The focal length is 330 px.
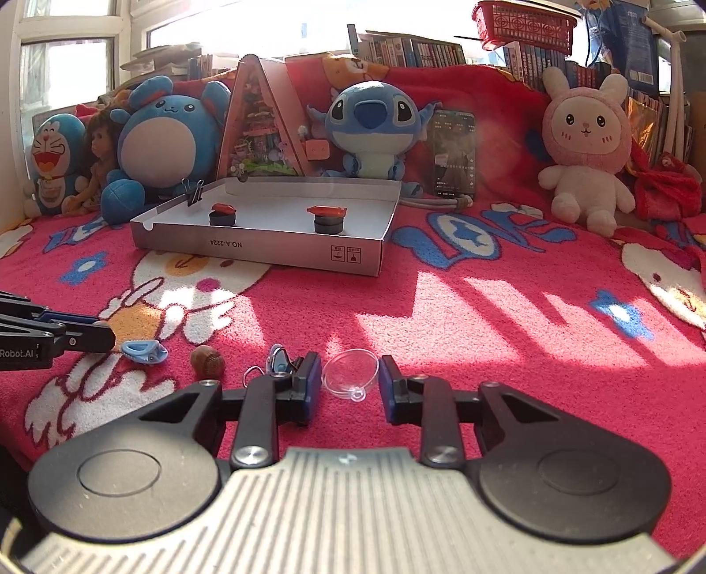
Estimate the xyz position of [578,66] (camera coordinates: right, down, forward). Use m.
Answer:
(0.457, -0.428, 0.428)

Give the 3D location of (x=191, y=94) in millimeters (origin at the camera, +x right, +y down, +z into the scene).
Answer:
(-295, -348, 491)

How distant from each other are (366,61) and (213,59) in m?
0.316

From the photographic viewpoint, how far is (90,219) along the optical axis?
0.454 metres

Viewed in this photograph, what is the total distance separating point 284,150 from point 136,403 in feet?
1.407

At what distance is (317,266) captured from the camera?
0.296 m

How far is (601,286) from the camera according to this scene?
26.7 cm

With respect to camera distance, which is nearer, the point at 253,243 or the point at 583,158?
the point at 253,243

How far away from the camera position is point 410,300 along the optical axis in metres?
0.259

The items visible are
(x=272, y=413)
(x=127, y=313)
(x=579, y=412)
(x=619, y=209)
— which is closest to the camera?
(x=272, y=413)

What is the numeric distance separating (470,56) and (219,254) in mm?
602

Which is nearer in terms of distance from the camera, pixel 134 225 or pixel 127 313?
pixel 127 313

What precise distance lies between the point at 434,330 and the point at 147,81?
0.596 metres

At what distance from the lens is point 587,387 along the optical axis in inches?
6.47

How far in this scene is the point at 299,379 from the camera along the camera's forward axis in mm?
103

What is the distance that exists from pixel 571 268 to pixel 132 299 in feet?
1.450

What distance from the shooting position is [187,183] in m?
0.509

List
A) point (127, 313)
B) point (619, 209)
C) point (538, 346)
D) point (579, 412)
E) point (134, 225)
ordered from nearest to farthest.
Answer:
point (579, 412)
point (538, 346)
point (127, 313)
point (134, 225)
point (619, 209)

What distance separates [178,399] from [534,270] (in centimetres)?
33.0

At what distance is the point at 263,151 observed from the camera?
0.502 metres

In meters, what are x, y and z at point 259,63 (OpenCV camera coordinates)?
(-0.137, -0.333, 0.411)

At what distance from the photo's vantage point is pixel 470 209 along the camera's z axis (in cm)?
45.5

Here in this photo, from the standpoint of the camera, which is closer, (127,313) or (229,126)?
(127,313)
